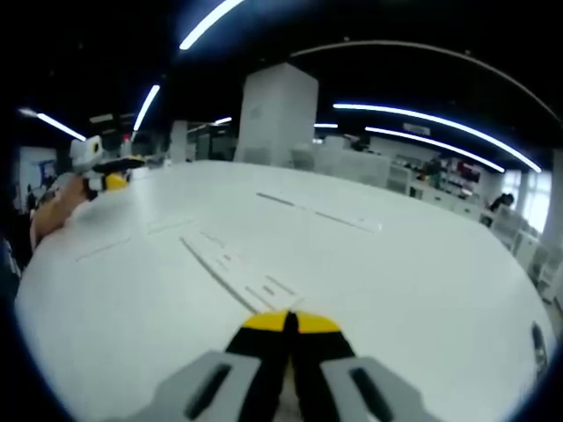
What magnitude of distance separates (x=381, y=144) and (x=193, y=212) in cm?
513.2

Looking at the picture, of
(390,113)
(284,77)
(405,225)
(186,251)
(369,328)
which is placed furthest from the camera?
(390,113)

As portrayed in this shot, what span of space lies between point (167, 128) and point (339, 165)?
5.368 metres

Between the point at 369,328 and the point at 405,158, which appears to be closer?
the point at 369,328

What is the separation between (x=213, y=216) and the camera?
0.265m

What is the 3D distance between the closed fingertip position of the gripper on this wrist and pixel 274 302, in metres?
0.021

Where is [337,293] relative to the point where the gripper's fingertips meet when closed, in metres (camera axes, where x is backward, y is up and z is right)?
(-0.008, 0.001, 0.028)

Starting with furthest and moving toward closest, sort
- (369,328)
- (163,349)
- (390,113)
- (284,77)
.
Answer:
(390,113) > (284,77) > (369,328) > (163,349)

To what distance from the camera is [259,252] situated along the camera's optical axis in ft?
0.604

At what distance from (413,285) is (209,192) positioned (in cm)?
41.6

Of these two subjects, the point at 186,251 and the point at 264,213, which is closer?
the point at 186,251

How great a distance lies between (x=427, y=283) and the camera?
0.459 feet

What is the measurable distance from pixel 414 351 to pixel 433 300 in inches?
2.55

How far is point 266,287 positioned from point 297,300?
0.027 m

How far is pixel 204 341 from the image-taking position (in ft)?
0.282

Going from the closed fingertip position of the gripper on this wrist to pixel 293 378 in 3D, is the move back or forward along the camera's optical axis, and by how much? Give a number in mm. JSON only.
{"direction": "back", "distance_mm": 59}

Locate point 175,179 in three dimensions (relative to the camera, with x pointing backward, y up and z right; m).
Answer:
(-0.565, 0.159, -0.405)

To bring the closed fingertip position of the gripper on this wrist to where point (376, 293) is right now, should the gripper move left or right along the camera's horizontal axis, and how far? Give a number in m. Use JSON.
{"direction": "right", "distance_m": 0.062}

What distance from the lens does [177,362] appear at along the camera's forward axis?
0.067 metres

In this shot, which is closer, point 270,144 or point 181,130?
point 270,144

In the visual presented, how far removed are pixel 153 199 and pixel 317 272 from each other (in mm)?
396

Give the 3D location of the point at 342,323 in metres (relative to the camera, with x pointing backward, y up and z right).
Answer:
(-0.107, -0.067, 0.036)

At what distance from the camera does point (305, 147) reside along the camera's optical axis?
2438 millimetres

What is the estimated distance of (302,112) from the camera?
2.899 metres

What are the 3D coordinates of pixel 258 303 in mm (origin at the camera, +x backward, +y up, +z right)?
(-122, -57, -21)

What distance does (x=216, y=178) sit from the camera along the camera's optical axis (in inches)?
22.19

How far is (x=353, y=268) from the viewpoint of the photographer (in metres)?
0.167
